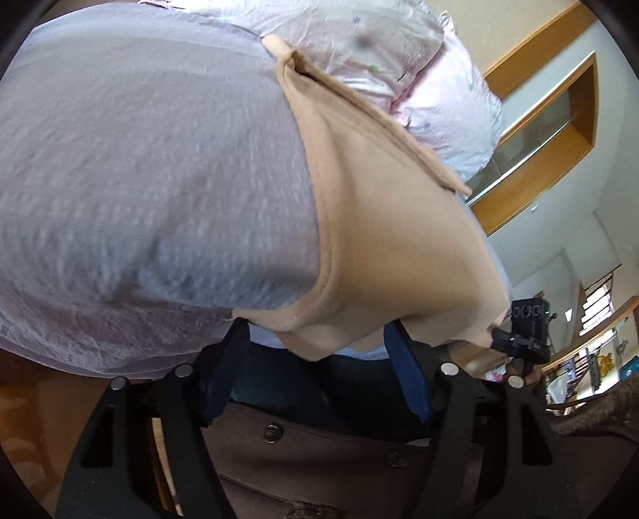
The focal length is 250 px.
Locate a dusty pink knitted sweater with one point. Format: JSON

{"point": null}

distance from camera to pixel (247,163), in mm? Format: JSON

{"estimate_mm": 69}

